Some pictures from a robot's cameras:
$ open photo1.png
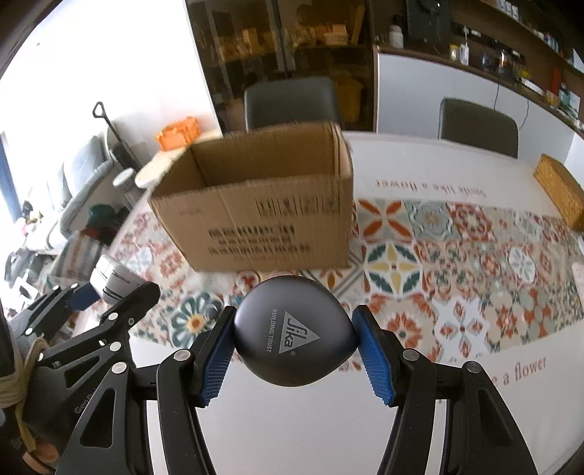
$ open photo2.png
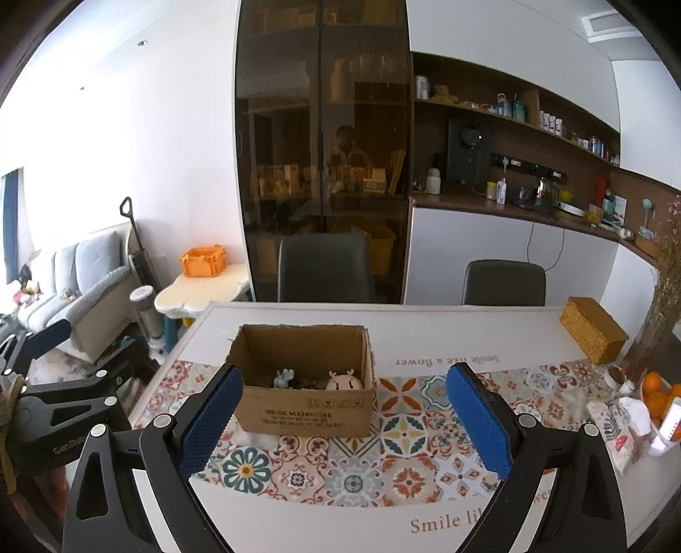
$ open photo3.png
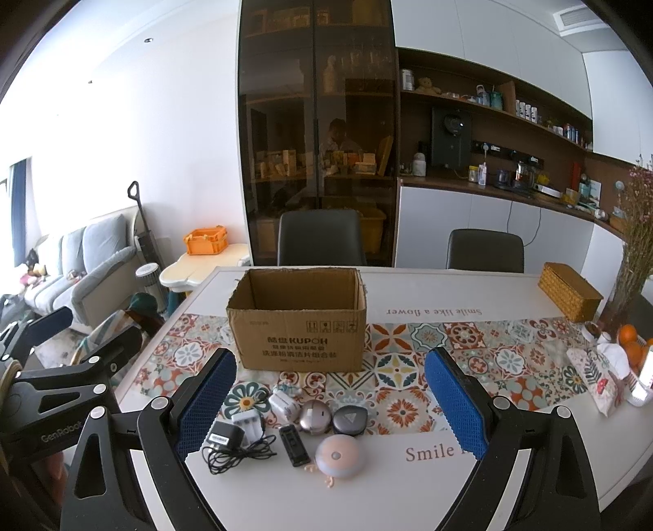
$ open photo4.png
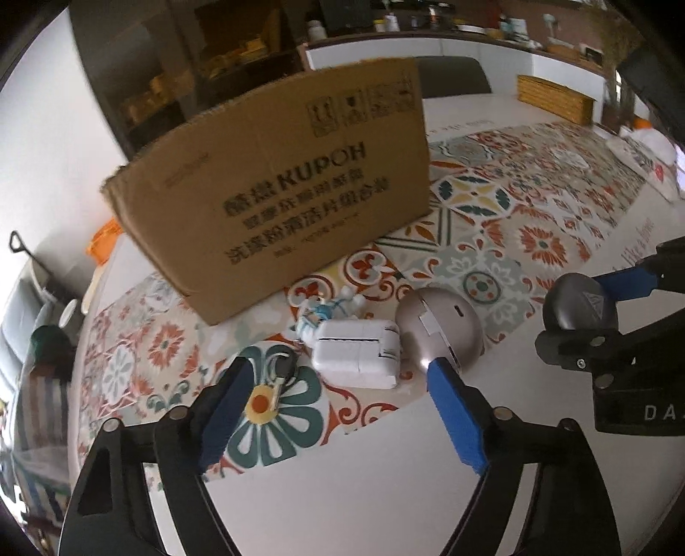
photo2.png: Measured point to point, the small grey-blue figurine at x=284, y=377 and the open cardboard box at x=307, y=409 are 120 mm apart.
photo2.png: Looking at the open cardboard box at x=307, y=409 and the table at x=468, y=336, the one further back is the table.
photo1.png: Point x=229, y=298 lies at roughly 307 mm from the camera.
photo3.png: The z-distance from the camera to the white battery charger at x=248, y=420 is 355 mm.
